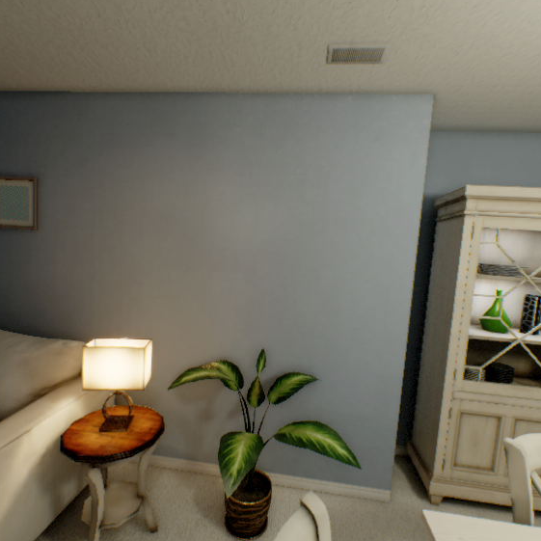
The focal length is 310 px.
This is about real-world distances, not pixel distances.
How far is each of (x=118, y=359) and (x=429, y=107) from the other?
84.8 inches

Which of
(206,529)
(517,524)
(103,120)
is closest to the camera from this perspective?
(517,524)

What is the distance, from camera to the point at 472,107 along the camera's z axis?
1.92m

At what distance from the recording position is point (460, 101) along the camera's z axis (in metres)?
1.86

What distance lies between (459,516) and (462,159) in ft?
7.26

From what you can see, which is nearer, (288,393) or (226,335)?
(288,393)

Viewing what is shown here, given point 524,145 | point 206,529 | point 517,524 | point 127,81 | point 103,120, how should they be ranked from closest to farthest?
1. point 517,524
2. point 206,529
3. point 127,81
4. point 103,120
5. point 524,145

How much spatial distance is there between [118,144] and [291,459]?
2.37m

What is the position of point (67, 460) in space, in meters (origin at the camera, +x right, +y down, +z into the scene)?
(-1.09, 1.02, 1.62)

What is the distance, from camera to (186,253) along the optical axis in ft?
6.61

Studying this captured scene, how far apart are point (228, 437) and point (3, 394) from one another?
4.12 ft

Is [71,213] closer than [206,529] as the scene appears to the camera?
No

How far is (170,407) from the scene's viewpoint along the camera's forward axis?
2087mm

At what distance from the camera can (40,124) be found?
209 centimetres

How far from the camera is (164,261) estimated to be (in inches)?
80.2

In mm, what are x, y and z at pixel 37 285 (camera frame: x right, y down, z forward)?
(-1641, 111, 2154)

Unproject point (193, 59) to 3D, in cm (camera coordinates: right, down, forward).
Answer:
(-40, -108, 161)

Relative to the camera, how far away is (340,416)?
1.96 m

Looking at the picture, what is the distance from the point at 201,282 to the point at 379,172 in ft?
4.24

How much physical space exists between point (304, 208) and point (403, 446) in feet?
6.71

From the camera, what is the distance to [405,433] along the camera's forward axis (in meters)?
2.43

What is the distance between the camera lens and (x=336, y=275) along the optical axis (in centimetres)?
191

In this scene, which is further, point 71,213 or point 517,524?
point 71,213
